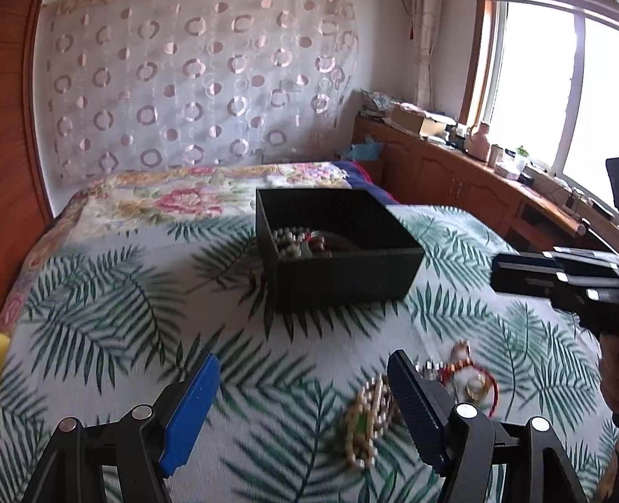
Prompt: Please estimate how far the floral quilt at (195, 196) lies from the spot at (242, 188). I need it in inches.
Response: About 8.1in apart.

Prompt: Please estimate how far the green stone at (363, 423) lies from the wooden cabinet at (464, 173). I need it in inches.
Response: About 60.7in apart.

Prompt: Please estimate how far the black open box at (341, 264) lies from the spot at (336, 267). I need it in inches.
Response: About 0.2in apart.

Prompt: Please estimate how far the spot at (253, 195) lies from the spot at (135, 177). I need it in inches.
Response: About 24.2in apart.

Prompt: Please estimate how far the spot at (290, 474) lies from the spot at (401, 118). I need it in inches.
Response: About 79.8in apart.

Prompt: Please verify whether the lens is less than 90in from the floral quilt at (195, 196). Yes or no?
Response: yes

